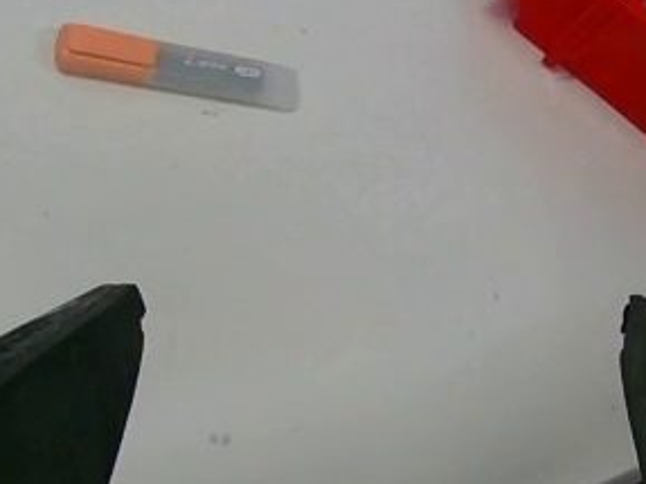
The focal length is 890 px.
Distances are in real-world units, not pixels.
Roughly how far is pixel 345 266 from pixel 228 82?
0.110 m

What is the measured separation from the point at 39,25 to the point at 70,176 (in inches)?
3.11

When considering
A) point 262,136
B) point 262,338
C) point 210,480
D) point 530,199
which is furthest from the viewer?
point 530,199

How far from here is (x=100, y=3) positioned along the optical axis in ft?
1.472

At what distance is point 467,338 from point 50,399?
1.161 ft

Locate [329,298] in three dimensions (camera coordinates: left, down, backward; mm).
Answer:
(-4, 27, -437)

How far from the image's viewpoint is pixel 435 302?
455 mm

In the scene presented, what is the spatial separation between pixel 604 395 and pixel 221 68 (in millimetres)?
266

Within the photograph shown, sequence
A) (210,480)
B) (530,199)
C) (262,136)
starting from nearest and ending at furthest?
(210,480), (262,136), (530,199)

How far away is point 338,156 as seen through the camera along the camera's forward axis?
18.30 inches

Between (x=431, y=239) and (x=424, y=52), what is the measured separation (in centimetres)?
11.6

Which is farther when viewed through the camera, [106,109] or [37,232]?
[106,109]

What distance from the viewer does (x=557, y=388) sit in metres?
0.462

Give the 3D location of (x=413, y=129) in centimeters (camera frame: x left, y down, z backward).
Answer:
(-5.1, -6.3, -48.7)

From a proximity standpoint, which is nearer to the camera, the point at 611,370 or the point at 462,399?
the point at 462,399

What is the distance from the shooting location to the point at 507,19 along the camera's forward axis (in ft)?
1.768

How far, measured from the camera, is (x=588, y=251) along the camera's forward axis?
1.640 feet

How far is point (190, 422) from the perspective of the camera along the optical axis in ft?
1.299

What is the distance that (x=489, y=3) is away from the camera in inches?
21.18

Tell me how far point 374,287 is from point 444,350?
0.158 feet

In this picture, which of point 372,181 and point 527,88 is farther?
point 527,88

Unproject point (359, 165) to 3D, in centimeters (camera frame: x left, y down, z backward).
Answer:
(-2.0, -4.1, -46.8)

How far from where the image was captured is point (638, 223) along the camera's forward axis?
20.43 inches
